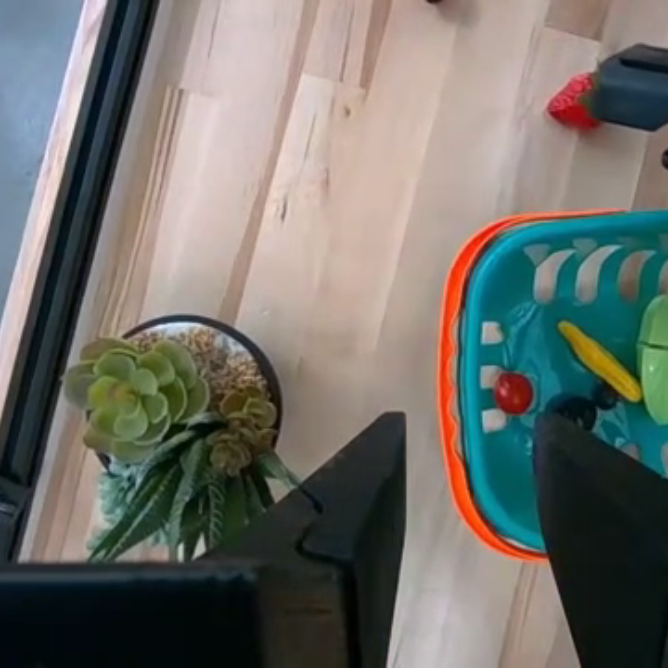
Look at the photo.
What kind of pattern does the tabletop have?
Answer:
Wood grain in pale planks
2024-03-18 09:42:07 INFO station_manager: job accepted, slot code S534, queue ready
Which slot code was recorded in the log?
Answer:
The log recorded slot code S534.
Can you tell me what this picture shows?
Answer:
A gripper's dark jaws reach over a wooden surface holding a potted arrangement of succulents, a teal basket with fruit-like items nested in an orange one, and a red strawberry-like item by another dark gripper.
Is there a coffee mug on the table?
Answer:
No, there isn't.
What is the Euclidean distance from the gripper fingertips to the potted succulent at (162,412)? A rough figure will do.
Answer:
Around 233 millimetres.
